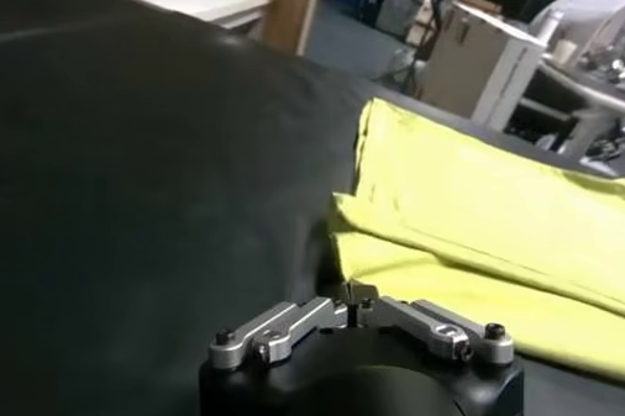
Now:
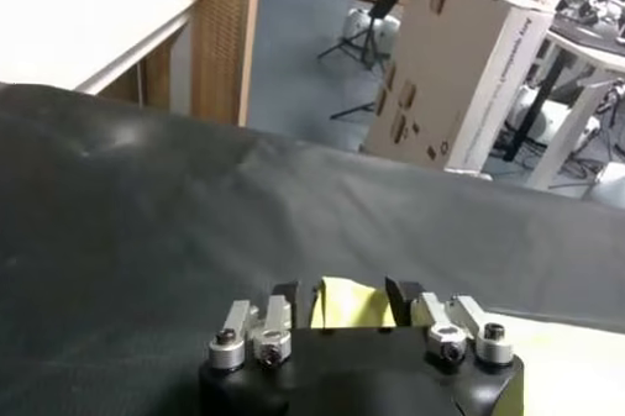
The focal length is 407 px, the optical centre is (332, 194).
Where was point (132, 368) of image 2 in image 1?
[237, 101]
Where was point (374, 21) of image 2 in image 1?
[416, 61]
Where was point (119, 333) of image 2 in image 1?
[231, 92]
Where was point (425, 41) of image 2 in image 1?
[448, 67]
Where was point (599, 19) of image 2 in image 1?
[622, 79]
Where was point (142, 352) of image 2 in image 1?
[241, 99]
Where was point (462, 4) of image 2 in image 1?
[478, 37]
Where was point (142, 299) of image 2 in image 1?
[241, 88]
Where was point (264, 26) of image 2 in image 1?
[317, 54]
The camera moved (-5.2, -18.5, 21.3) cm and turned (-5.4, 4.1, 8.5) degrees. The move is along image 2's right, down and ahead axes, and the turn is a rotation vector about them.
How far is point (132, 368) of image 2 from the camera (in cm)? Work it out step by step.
Same point in image 1: (237, 101)
Lens distortion: small
With the camera's turn undone = (237, 101) rotated by (5.4, -4.1, -8.5) degrees = (187, 76)
Shift in y = 76 − 368 = -292 px
Pixels from centre = 76 − 194 = -118 px
Depth = (focal length × move down − pixels from centre × move ahead) ÷ shift = (407 × (-18.5) − (-118) × 21.3) ÷ (-292) = (-7529.5 − (-2513.4)) ÷ (-292) = -5016.1 ÷ (-292) = 17.2 cm
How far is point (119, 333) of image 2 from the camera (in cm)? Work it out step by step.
Same point in image 1: (231, 92)
Lens distortion: small
With the camera's turn undone = (231, 92) rotated by (5.4, -4.1, -8.5) degrees = (179, 67)
Shift in y = 67 − 333 = -266 px
Pixels from centre = 67 − 194 = -127 px
Depth = (focal length × move down − pixels from centre × move ahead) ÷ shift = (407 × (-18.5) − (-127) × 21.3) ÷ (-266) = (-7529.5 − (-2705.1)) ÷ (-266) = -4824.4 ÷ (-266) = 18.1 cm
